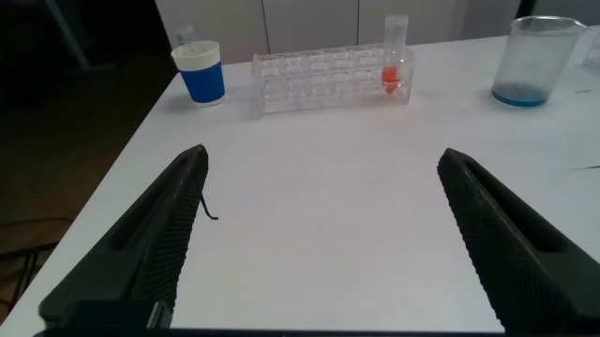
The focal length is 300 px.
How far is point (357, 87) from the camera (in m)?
0.46
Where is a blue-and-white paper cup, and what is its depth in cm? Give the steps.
Location: (209, 94)
Endpoints: (194, 41), (202, 105)
Size in pixels = sqrt((202 - 194)^2 + (105 - 41)^2) = 64 px
Actual size ≈ 10.6 cm
Depth = focal length * actual size / size in pixels = 300 * 10.6 / 64 = 49.7 cm
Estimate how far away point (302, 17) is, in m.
1.28
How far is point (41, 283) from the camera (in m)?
0.29
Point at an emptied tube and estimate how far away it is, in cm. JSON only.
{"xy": [397, 21], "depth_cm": 41.4}
